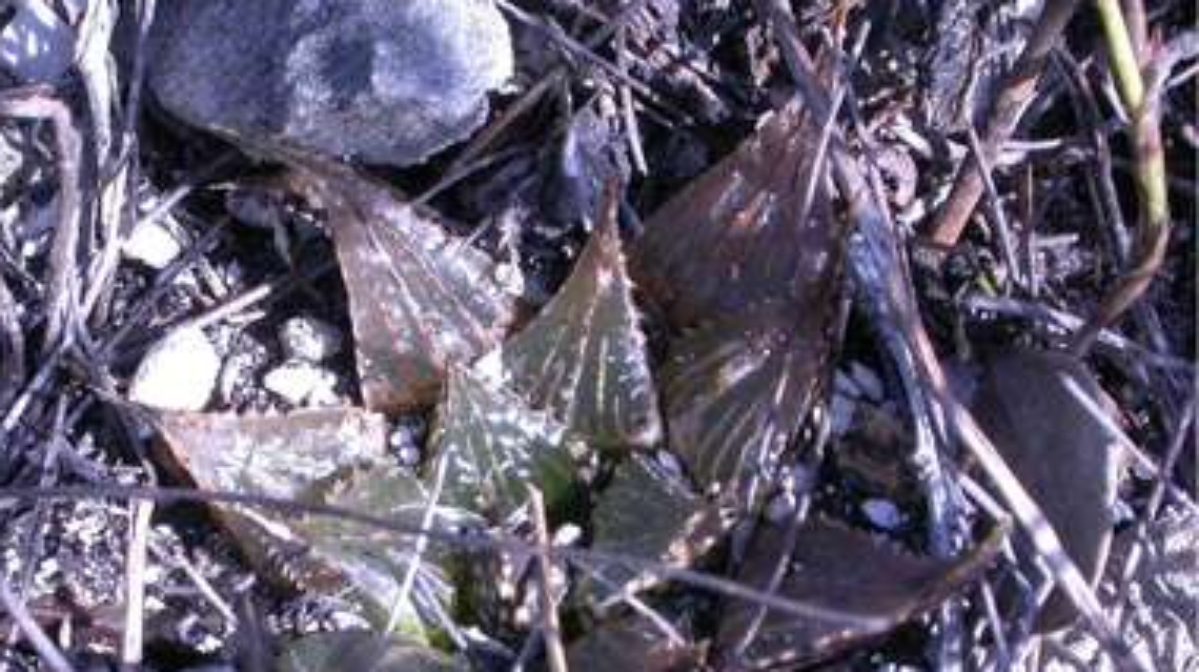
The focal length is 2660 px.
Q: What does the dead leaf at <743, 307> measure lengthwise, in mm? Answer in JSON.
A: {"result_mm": 33}
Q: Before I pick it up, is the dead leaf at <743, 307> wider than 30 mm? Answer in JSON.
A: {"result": false}
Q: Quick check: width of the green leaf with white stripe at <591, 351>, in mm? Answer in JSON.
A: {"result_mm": 12}
